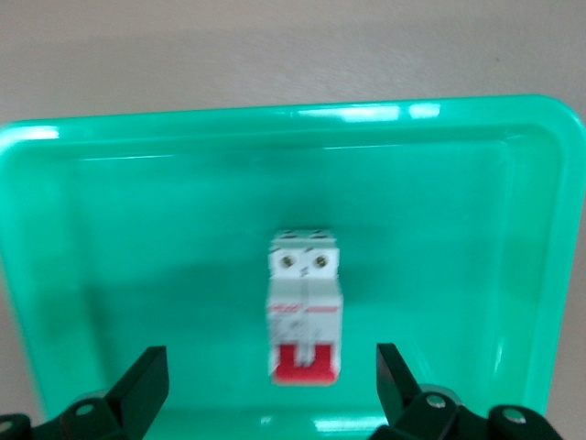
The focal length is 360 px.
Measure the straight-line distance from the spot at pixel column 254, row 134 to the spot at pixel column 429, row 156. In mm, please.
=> 106 mm.
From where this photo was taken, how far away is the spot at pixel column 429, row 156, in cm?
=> 21.2 cm.
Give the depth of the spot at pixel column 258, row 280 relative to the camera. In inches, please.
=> 9.4 in.
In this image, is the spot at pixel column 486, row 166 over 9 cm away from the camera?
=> Yes.
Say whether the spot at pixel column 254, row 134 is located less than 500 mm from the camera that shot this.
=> Yes.
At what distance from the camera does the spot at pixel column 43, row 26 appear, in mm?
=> 199 mm.
